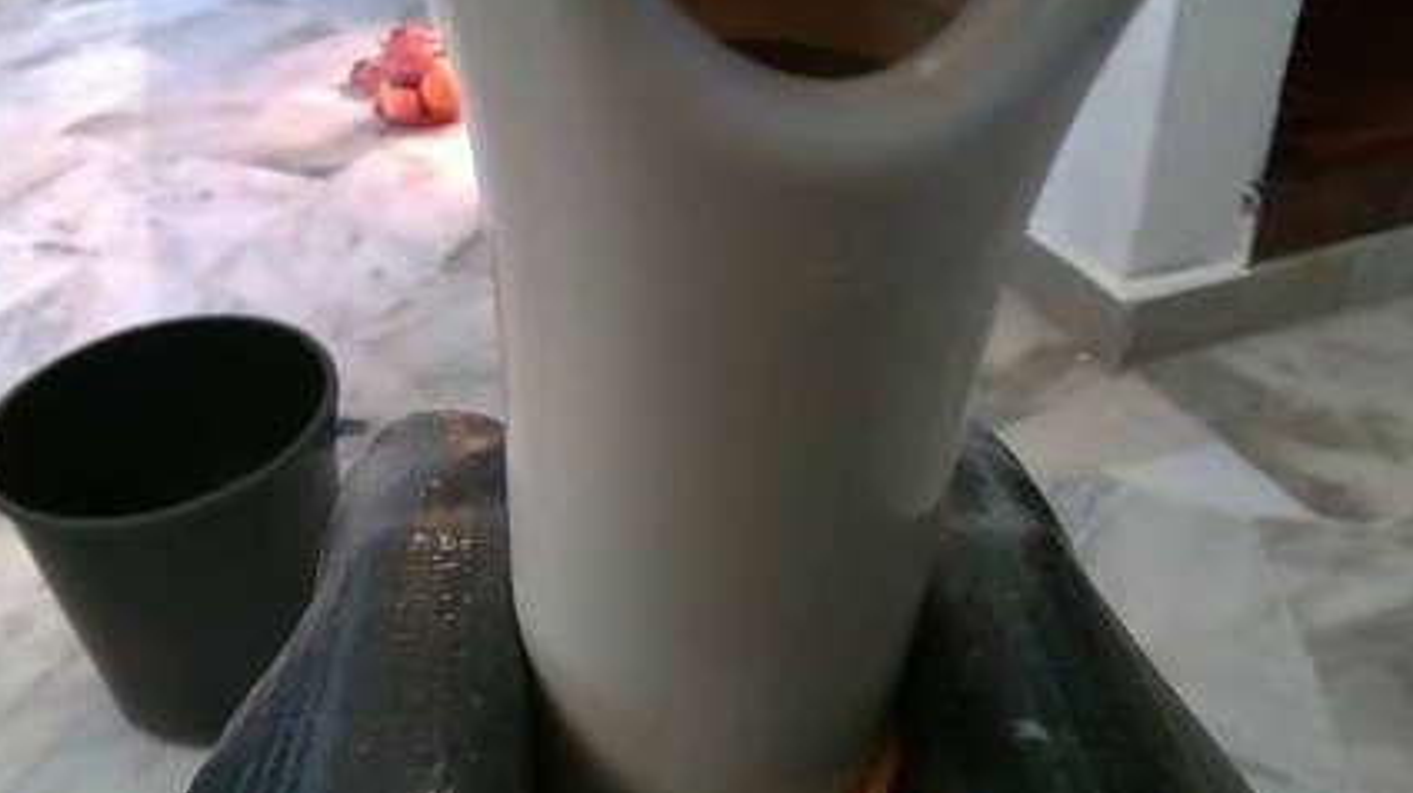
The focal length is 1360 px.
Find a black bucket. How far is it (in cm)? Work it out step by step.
Pixel: (201, 564)
Edge pixels: (58, 598), (335, 419)
Size in the image = √((335 - 58)² + (598 - 419)²) = 330 px
Physical size ≈ 24.6 cm
Distance from the camera = focal length · physical size / size in the image = 1360 · 24.6 / 330 = 101.4 cm
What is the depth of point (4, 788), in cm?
110.8
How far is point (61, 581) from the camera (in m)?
1.008
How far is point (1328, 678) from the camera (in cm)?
105.5
